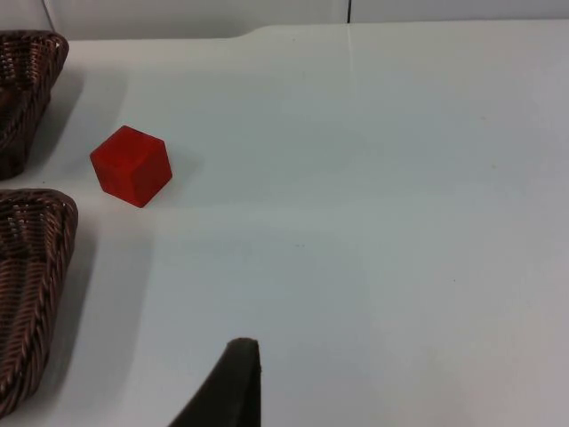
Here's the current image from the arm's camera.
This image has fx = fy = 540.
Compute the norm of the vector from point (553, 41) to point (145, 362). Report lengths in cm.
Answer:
62.2
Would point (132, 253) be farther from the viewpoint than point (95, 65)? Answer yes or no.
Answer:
no
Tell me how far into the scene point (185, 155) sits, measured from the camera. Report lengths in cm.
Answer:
57.0
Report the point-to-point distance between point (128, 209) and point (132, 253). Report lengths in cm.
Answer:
5.6
